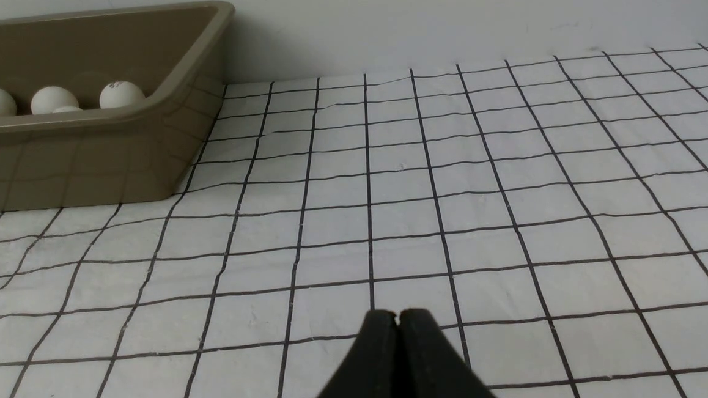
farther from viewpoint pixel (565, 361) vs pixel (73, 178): Pixel (73, 178)
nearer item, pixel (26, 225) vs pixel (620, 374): Pixel (620, 374)
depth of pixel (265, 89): 23 in
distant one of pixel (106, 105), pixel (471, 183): Pixel (106, 105)
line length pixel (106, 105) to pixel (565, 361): 18 in
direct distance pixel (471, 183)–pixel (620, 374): 7 in
